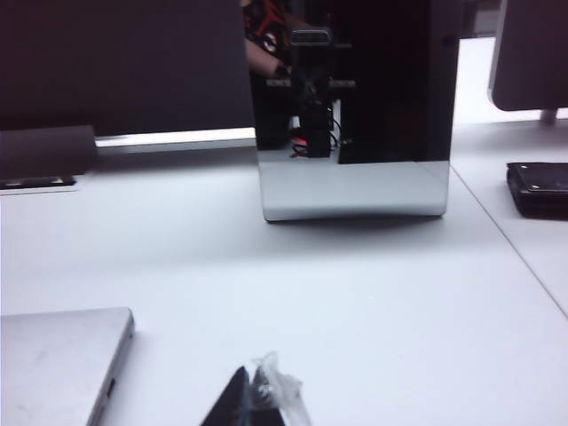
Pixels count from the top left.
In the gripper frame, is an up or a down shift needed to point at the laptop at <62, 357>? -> down
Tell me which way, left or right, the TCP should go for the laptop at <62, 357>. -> left
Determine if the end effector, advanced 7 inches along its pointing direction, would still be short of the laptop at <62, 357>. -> no
